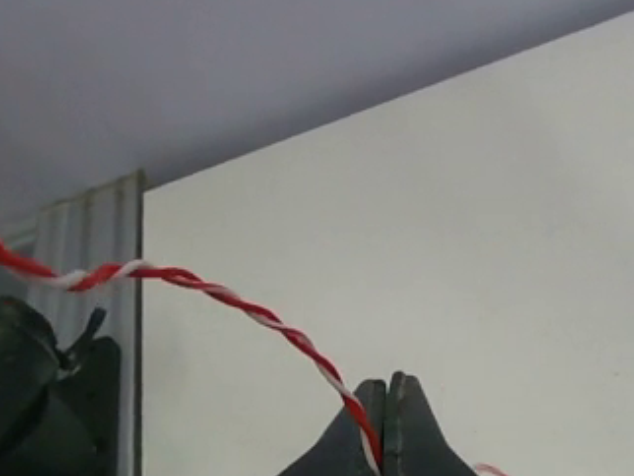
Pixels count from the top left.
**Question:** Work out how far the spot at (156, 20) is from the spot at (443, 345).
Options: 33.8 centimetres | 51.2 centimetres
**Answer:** 33.8 centimetres

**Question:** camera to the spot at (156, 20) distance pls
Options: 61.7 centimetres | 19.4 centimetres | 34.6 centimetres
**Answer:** 61.7 centimetres

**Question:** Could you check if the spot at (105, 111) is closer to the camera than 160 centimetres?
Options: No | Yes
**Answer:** Yes

